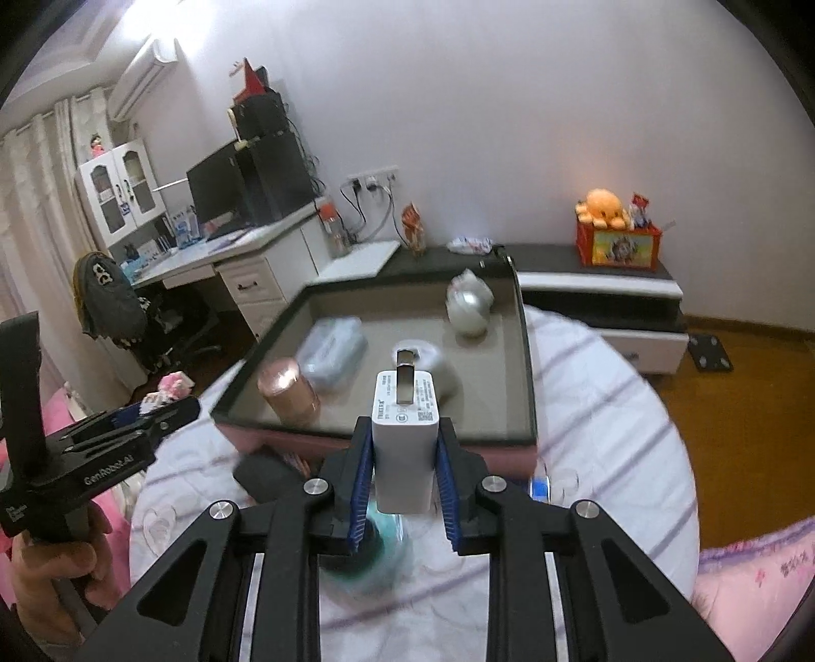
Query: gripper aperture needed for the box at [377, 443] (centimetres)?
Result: 2.3 cm
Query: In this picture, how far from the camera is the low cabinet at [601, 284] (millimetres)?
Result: 881 mm
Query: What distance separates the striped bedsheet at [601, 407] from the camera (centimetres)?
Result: 22.5 cm
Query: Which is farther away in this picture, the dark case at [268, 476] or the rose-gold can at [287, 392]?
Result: the rose-gold can
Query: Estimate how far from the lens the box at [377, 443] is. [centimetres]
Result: 10.7 cm
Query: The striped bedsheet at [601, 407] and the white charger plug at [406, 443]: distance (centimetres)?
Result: 20.7 cm
